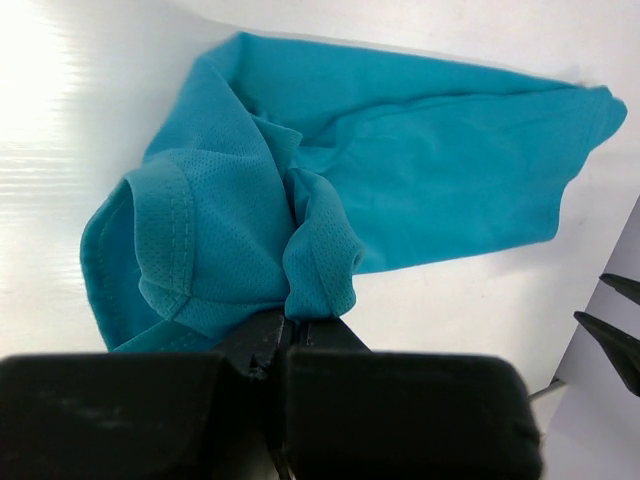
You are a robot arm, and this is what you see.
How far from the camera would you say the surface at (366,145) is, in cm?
28.9 cm.
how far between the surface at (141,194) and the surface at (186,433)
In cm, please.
8.5 cm.
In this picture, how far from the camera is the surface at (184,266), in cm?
10.5 cm.
